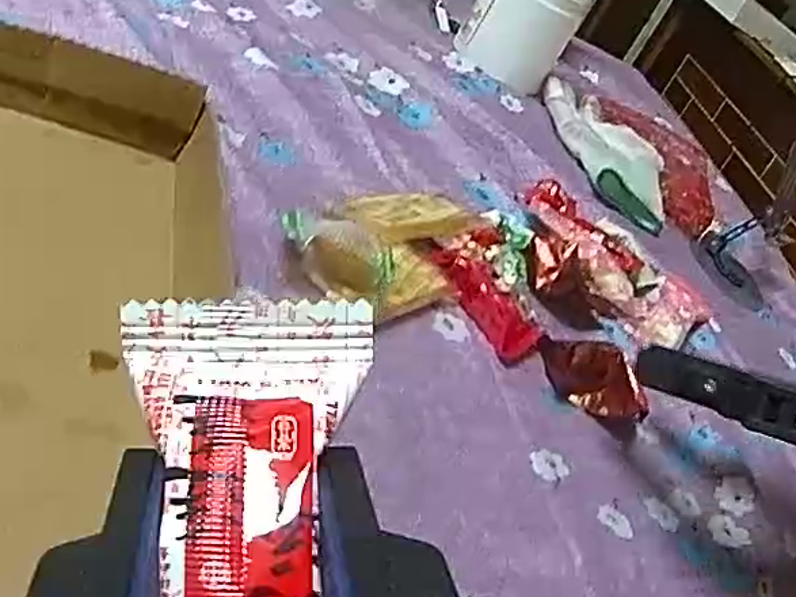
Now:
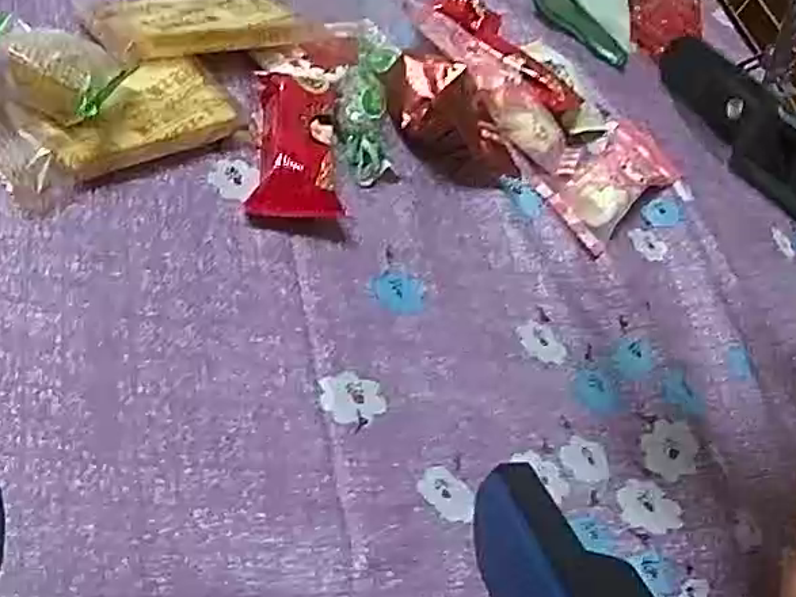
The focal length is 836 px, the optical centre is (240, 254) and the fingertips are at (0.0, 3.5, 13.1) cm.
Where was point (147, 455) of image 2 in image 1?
[448, 503]
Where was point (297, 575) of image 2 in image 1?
[546, 569]
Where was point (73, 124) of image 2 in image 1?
[367, 289]
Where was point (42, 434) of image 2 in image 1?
[388, 495]
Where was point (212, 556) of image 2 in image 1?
[499, 560]
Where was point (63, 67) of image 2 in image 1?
[360, 249]
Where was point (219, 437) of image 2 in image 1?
[484, 491]
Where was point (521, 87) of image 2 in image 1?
[606, 256]
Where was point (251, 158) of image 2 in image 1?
[455, 312]
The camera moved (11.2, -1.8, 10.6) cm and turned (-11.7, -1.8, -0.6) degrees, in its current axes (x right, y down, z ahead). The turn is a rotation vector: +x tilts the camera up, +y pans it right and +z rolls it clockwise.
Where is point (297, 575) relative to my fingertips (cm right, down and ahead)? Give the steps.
Match in image 1: (546, 569)
Lens distortion: too large to triangulate
Depth by eye ≈ 19.6 cm
Right of the camera ≈ 1.4 cm
Down from the camera ≈ 8.0 cm
Offset = (right, down, depth) - fingertips = (1.4, 8.0, 19.6) - (0.0, 3.5, 13.1) = (1.4, 4.5, 6.5) cm
Between the fingers? no
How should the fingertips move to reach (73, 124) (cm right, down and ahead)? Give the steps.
Match in image 1: (367, 289)
Lens distortion: small
Without the rotation = (367, 289) rotated by (11.7, 1.8, 0.6) degrees = (396, 118)
Disparity in x = 396 - 73 = 323 px
Pixels from centre = 396 - 240 = 156 px
Depth = (focal length * move right - pixels from centre * move ahead) / disparity = (836 * 11.2 - 156 * 10.6) / 323 = (9363.2 - 1653.6) / 323 = 7709.6 / 323 = 23.9 cm
Right of the camera ≈ -4.9 cm
Down from the camera ≈ -3.8 cm
Offset = (right, down, depth) - fingertips = (-4.9, -3.8, 23.9) - (0.0, 3.5, 13.1) = (-4.9, -7.3, 10.8) cm
Between the fingers? no
